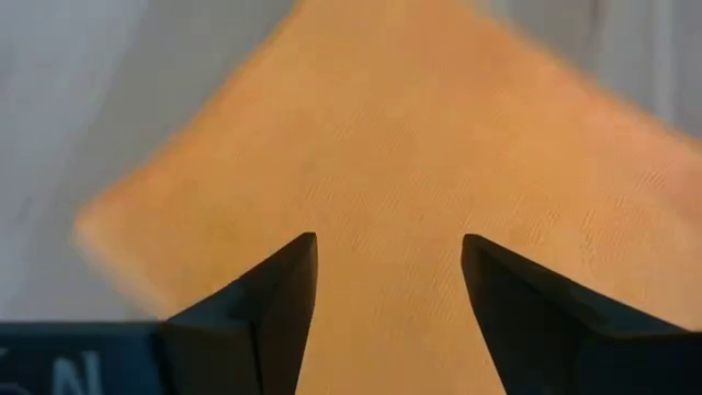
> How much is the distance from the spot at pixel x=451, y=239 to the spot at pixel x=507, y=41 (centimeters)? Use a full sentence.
The 3D distance between the spot at pixel x=451, y=239 and the spot at pixel x=507, y=41 comes to 12.0 centimeters.
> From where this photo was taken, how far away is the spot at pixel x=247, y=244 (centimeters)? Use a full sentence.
In this image, the depth of the spot at pixel x=247, y=244 is roughly 15.8 centimeters.
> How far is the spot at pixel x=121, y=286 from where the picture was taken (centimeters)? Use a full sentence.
From where the picture was taken, the spot at pixel x=121, y=286 is about 15.0 centimeters away.
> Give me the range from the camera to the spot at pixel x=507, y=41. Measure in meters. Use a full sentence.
The spot at pixel x=507, y=41 has a depth from the camera of 0.198 meters.
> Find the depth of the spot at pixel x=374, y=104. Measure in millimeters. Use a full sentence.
The distance between the lens and the spot at pixel x=374, y=104 is 181 millimeters.
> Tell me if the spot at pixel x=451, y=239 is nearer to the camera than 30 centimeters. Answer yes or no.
yes
